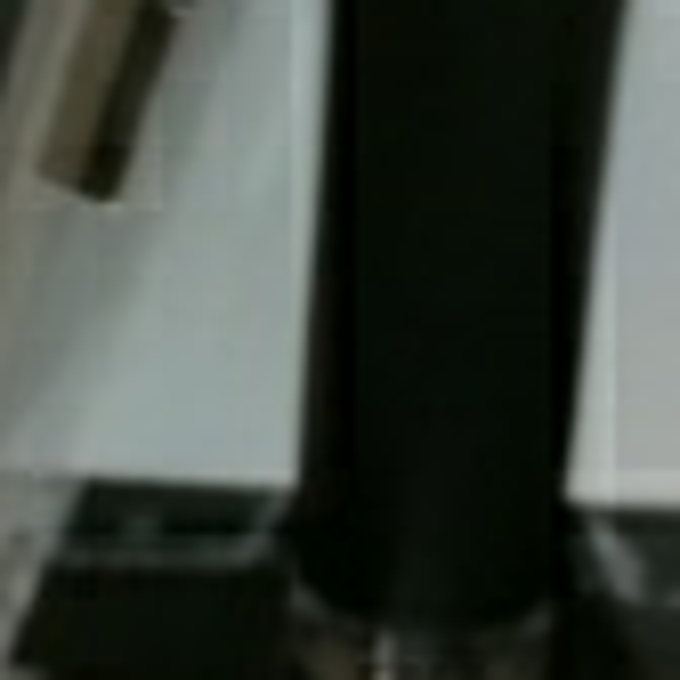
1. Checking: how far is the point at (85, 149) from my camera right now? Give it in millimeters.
206 millimeters
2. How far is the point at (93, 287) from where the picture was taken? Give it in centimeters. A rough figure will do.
26 centimeters
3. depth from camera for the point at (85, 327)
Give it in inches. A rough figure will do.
10 inches
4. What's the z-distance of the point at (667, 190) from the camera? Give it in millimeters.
240 millimeters
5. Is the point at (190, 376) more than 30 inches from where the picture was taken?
no
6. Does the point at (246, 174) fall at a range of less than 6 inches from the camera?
no
